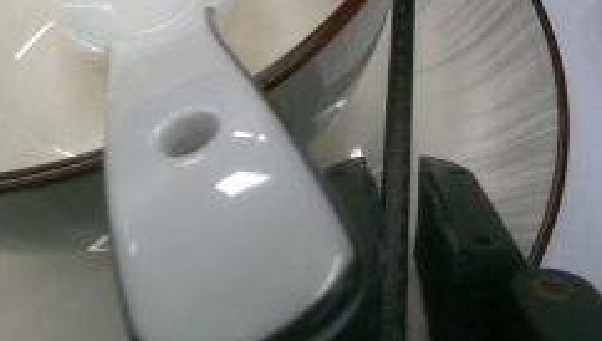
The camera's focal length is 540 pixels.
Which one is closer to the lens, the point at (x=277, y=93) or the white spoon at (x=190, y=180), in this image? The white spoon at (x=190, y=180).
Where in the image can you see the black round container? Not in the image.
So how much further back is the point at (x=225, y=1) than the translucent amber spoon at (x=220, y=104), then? No translucent amber spoon in view.
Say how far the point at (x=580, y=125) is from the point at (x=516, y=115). 0.038 m.
